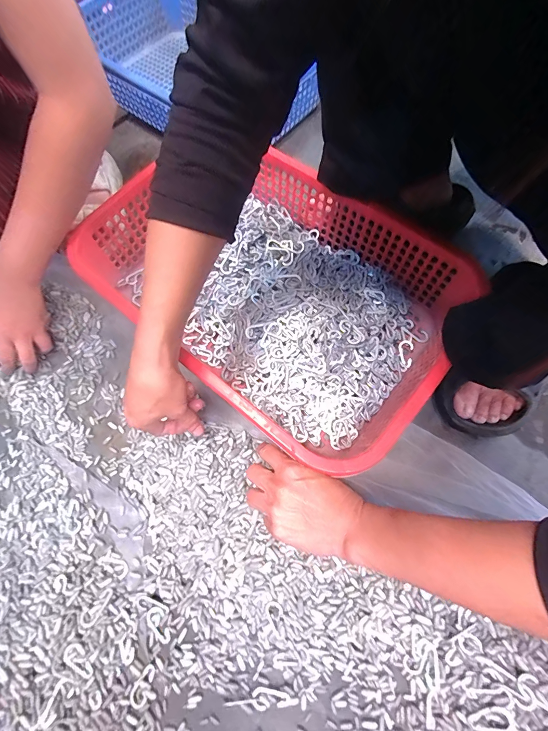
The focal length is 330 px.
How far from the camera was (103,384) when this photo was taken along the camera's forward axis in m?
0.458

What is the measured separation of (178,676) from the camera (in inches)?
13.31

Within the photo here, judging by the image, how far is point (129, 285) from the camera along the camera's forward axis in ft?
1.669

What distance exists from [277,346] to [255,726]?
387 mm

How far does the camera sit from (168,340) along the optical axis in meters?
0.290

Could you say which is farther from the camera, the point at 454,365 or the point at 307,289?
the point at 307,289

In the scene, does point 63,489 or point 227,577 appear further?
point 63,489

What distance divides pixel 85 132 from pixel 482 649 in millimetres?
640

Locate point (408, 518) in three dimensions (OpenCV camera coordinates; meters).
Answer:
(0.104, 0.118, 0.257)

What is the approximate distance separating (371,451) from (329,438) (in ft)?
0.346

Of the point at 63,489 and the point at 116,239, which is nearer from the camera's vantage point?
the point at 63,489

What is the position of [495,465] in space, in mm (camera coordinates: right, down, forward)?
(266, 120, 400)

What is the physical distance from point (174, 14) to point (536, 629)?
43.13 inches

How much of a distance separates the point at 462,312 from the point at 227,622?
1.310 feet

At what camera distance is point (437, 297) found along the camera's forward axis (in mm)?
444

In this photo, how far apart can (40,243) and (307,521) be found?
0.417 metres

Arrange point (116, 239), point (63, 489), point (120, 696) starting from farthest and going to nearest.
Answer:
point (116, 239)
point (63, 489)
point (120, 696)

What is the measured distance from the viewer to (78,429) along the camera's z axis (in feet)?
1.445

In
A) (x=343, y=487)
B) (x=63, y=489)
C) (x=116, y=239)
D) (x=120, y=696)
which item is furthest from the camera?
(x=116, y=239)

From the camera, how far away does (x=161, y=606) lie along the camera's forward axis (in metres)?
0.360

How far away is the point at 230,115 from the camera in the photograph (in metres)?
0.240

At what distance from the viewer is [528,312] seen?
0.297 metres

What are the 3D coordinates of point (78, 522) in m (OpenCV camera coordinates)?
(-0.231, 0.185, 0.394)
